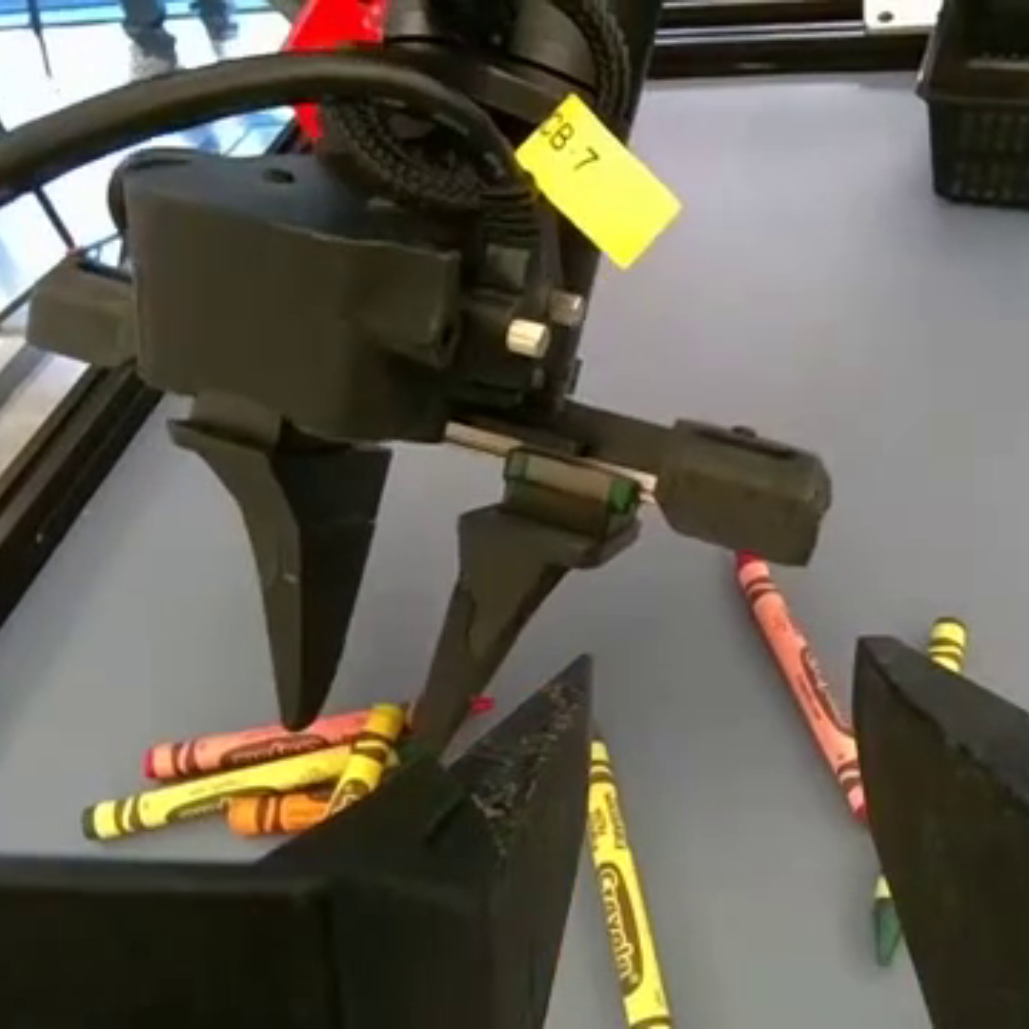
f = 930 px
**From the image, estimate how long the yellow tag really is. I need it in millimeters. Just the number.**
30

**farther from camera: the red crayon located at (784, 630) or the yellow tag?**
red crayon

